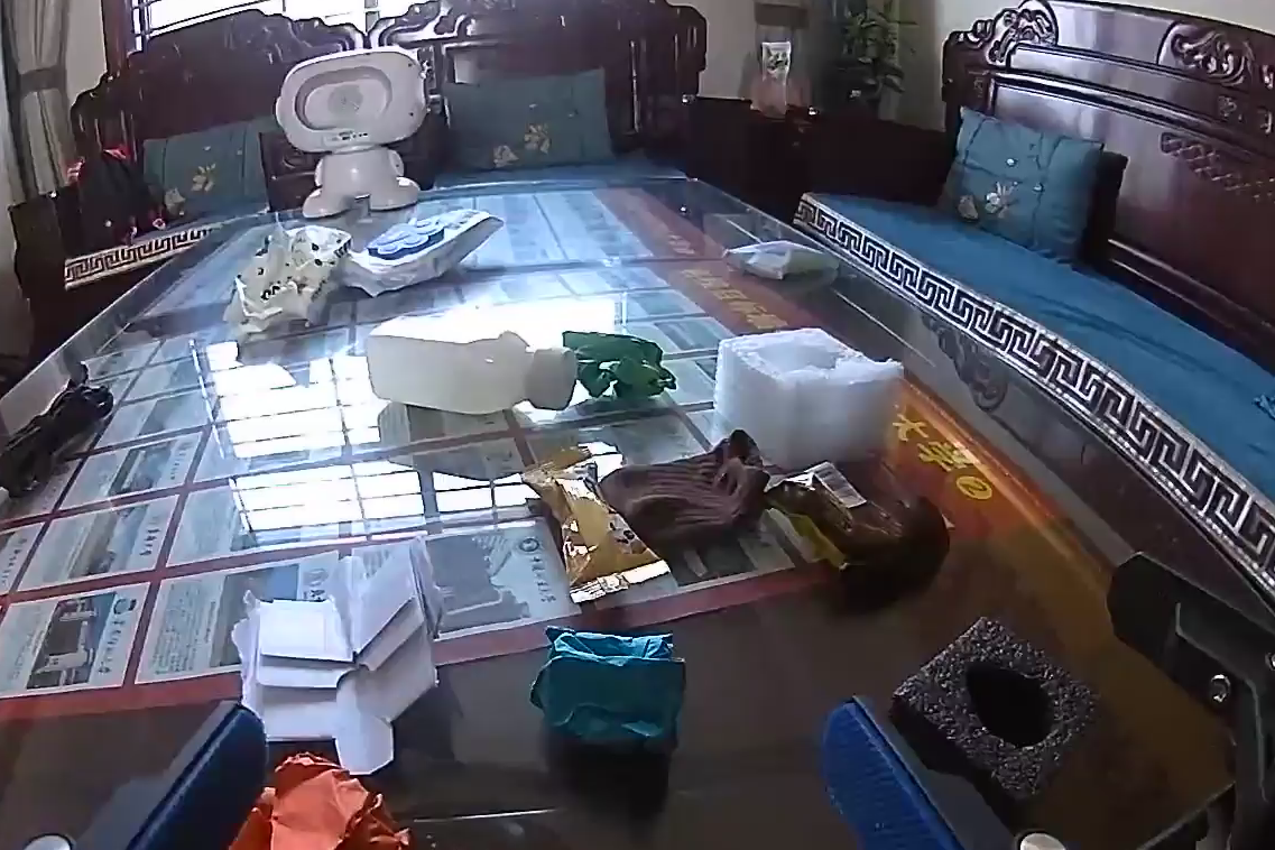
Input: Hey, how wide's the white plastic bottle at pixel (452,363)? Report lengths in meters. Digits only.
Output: 0.053
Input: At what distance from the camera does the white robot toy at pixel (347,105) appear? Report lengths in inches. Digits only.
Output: 38.4
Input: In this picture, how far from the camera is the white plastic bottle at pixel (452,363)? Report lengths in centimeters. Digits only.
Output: 41.7
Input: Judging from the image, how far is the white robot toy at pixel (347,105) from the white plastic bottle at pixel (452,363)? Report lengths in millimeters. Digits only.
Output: 857
